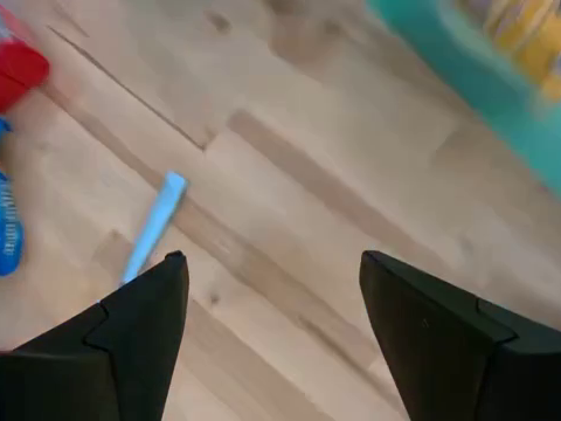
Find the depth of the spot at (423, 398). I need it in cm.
8.7 centimetres
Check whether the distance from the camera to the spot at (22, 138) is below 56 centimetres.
yes
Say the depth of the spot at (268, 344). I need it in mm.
269 millimetres
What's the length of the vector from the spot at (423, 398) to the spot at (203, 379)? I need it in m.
0.218 metres
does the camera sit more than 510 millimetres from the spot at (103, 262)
no
